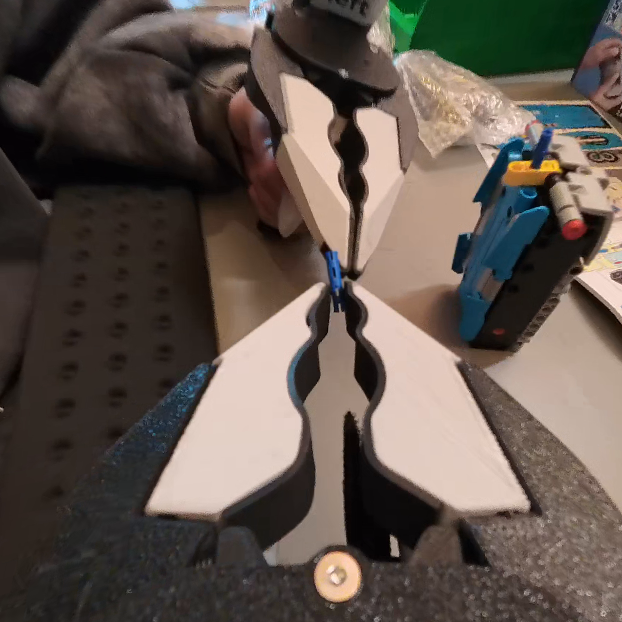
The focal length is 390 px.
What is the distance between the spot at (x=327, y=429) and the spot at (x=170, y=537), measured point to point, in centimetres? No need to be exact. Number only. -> 16
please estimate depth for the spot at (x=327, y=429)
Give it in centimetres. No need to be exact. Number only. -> 21
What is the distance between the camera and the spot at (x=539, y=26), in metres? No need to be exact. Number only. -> 0.43
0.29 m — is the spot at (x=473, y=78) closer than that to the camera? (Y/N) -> N
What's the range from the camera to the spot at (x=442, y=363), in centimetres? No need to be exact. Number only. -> 9
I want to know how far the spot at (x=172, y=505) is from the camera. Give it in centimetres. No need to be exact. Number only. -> 7
